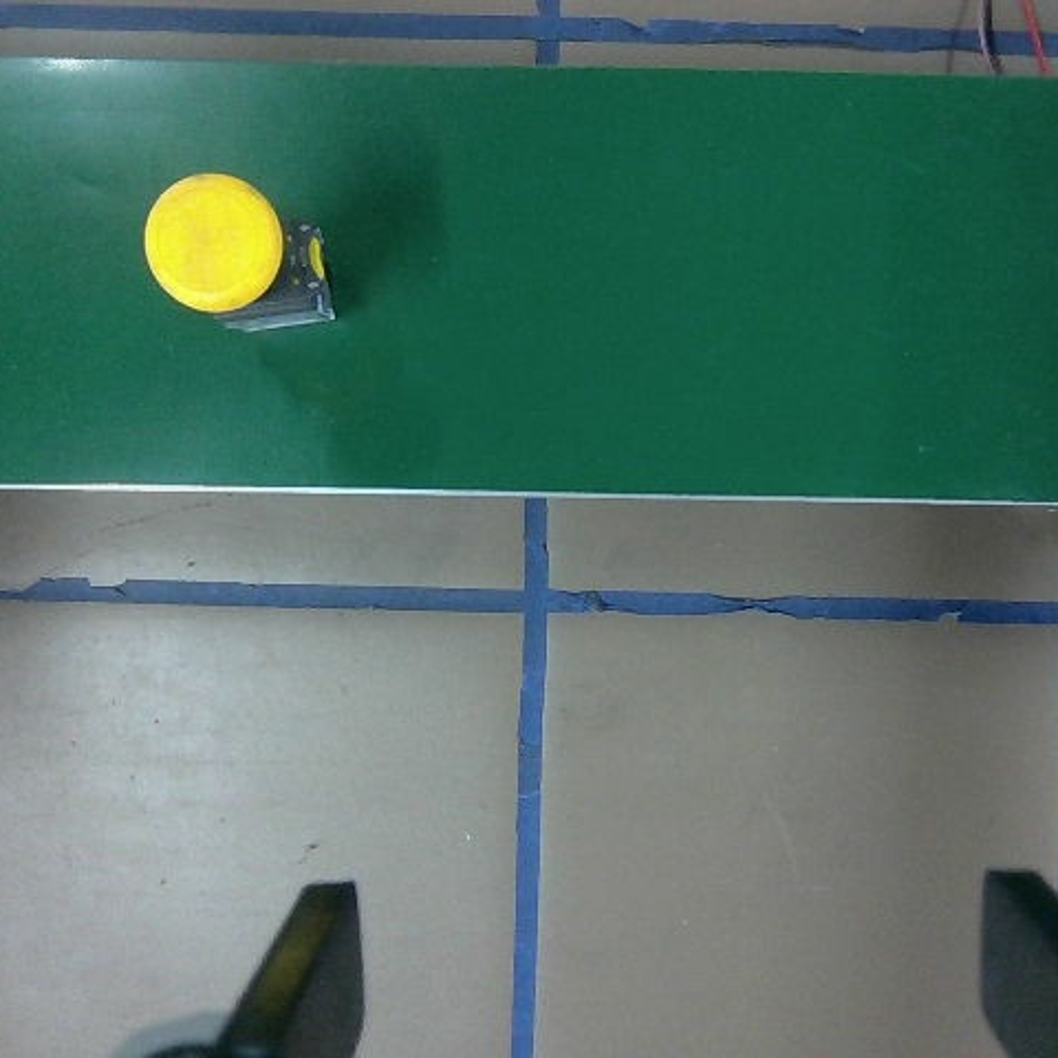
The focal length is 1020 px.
Query: In the real world, how wide is the yellow button at (214, 241)? Tell me briefly.
Result: 0.040m, roughly.
